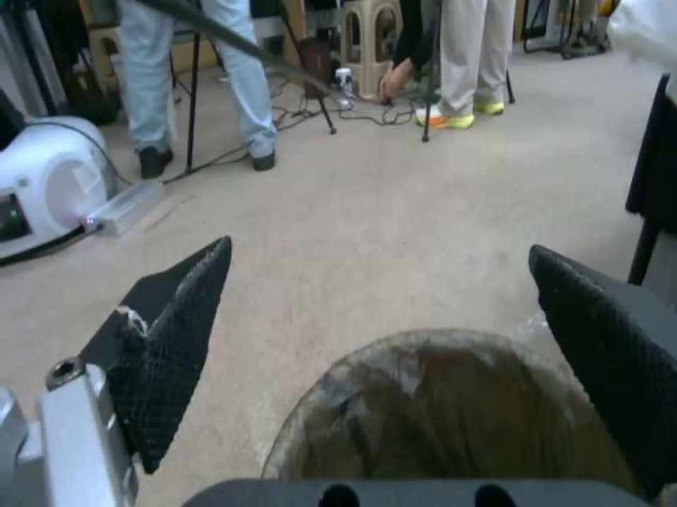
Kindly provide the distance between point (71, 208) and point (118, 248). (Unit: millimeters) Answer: 201 mm
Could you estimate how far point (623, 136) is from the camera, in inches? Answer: 55.8 in
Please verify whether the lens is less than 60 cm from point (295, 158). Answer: nope
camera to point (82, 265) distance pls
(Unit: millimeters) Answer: 1013 mm
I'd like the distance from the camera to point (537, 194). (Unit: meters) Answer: 1.105 m
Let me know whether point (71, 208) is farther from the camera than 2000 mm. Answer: nope
